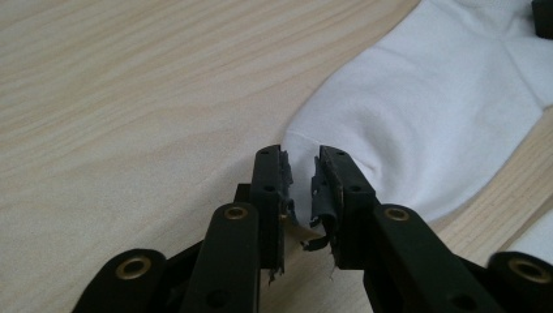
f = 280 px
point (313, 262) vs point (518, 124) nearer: point (313, 262)
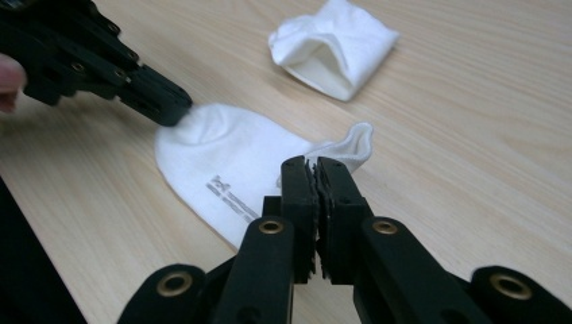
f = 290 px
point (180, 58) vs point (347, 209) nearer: point (347, 209)
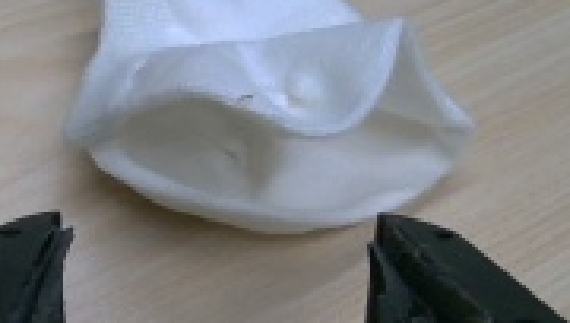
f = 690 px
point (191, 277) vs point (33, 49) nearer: point (191, 277)
